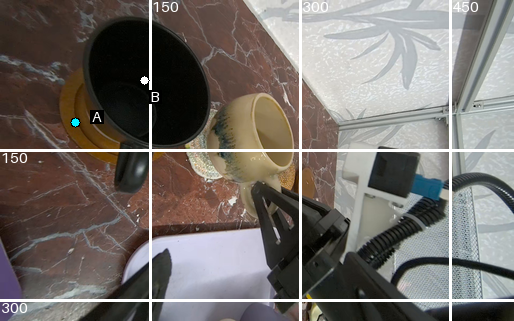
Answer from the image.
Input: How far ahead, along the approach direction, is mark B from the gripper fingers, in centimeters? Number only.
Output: 15.2
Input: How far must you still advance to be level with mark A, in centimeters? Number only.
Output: 11.1
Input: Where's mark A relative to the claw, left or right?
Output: left
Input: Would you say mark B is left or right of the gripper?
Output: left
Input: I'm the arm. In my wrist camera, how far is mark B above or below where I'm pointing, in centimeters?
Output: up by 7.2
